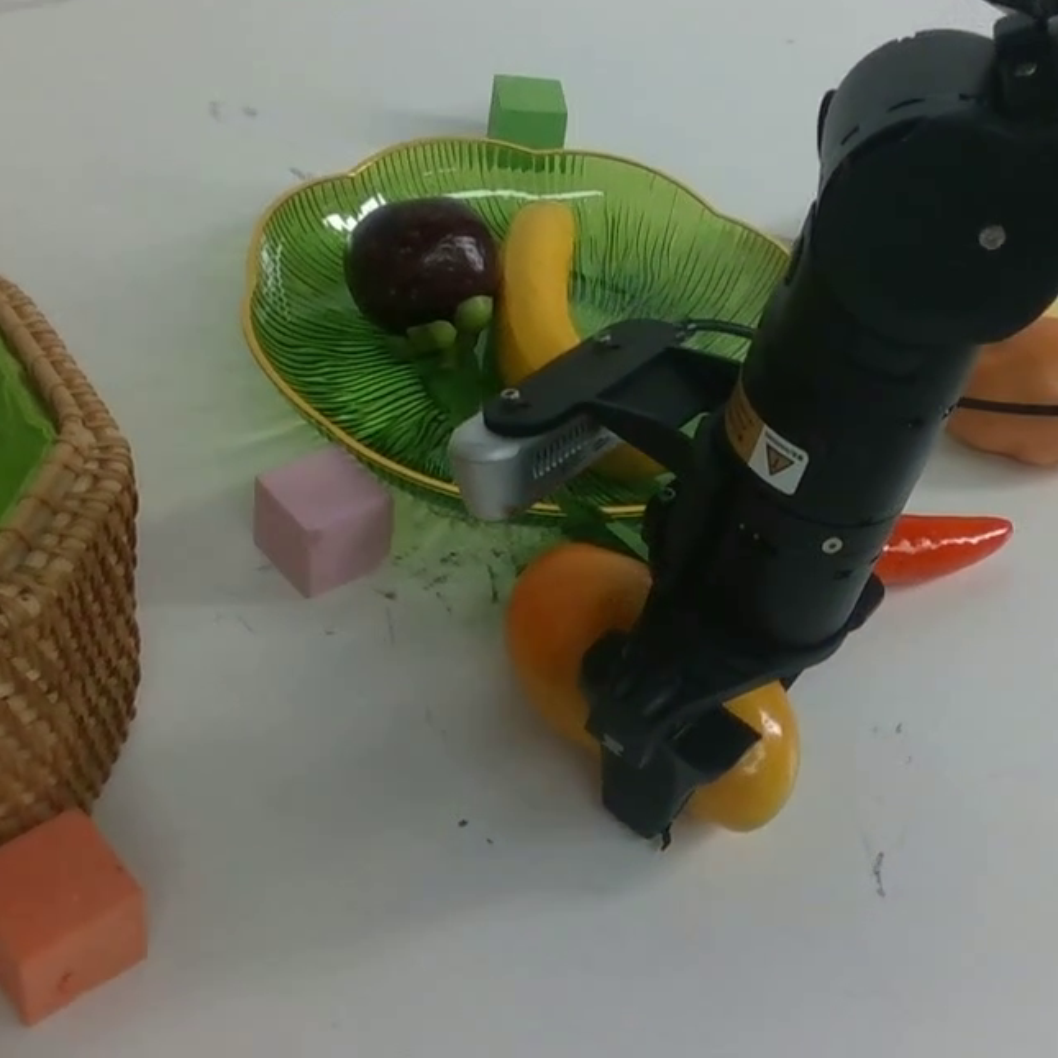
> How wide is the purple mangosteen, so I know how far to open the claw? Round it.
6 cm.
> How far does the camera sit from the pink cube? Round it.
50 cm.
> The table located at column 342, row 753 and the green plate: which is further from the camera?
The green plate.
